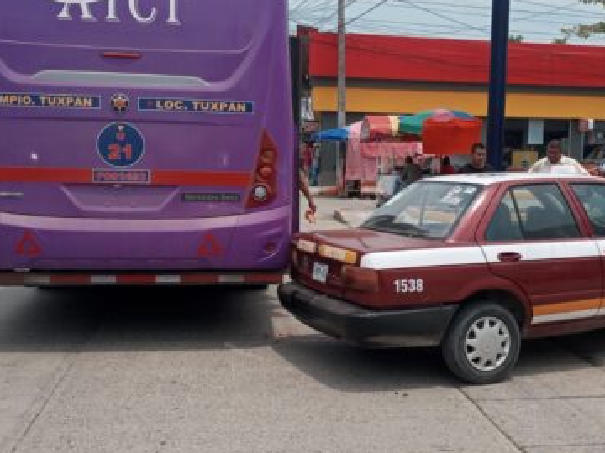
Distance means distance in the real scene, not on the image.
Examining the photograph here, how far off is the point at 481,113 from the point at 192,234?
90.7 ft

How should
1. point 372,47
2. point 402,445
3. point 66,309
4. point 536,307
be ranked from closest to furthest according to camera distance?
point 402,445, point 536,307, point 66,309, point 372,47

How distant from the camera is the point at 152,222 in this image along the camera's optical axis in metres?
6.70

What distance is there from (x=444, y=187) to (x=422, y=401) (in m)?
1.90

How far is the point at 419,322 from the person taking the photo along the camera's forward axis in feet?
18.6

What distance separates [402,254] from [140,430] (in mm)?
2044

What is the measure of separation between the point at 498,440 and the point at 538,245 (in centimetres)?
181

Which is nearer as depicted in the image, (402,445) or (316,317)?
(402,445)

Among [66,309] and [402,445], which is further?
[66,309]

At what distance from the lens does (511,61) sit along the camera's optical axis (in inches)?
1282

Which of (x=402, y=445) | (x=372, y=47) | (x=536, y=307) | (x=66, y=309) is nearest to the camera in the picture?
(x=402, y=445)

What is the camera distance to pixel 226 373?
20.6 ft

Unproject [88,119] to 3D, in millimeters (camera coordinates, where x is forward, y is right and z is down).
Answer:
(6641, -1656, -828)

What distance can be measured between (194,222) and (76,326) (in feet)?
6.27

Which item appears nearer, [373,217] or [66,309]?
[373,217]

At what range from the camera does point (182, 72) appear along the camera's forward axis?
6.69m

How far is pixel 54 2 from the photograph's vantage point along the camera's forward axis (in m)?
6.56

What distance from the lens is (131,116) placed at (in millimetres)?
6660

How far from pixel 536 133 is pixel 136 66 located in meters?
29.1

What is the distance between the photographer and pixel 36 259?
6676 mm

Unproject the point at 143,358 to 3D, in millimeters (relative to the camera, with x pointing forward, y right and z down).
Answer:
(6706, -1245, 1039)

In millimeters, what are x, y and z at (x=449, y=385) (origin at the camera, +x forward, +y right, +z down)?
(5938, 1053, 1137)

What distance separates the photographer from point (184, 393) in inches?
226
